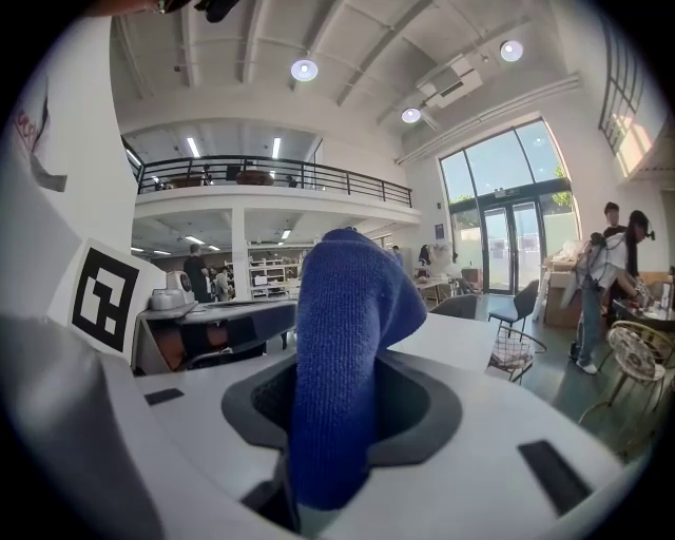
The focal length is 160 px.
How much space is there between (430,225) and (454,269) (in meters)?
1.789

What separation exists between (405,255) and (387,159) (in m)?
3.564

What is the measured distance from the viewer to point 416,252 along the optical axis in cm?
522.5

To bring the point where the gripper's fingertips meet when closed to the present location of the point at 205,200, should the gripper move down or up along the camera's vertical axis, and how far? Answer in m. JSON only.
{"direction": "up", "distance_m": 1.409}

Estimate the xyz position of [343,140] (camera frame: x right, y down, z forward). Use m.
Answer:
(0.050, -3.999, 4.105)

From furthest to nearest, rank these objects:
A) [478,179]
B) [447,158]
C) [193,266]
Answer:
[447,158] > [478,179] > [193,266]

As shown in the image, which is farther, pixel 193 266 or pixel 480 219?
pixel 480 219

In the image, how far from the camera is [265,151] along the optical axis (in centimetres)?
485.2

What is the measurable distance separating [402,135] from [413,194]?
2.464 metres

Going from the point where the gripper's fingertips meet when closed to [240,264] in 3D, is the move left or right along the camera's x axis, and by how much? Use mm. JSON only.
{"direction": "left", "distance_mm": 1949}

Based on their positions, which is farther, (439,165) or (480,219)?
(439,165)

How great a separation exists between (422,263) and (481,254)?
1.732 m

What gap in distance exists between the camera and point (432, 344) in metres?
0.527

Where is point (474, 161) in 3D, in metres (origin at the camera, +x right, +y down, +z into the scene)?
(3.780, -3.107, 3.216)

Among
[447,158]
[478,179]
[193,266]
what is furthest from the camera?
[447,158]

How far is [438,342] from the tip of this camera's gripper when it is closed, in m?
0.614

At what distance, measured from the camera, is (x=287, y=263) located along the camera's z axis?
3.462 m

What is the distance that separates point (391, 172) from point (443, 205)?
6.912 feet

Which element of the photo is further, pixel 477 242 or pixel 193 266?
pixel 477 242

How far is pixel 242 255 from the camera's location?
2807 millimetres

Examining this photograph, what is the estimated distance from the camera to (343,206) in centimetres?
381.9

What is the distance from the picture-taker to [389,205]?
4382mm

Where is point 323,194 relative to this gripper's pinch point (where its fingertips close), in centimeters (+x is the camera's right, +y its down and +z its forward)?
(-42.4, -183.4, 340.0)

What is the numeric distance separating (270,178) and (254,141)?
272.2 centimetres

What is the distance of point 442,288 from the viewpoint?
3.341 meters

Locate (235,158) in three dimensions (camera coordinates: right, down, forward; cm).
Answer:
(-240.8, -254.6, 278.1)

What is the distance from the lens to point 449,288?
10.606ft
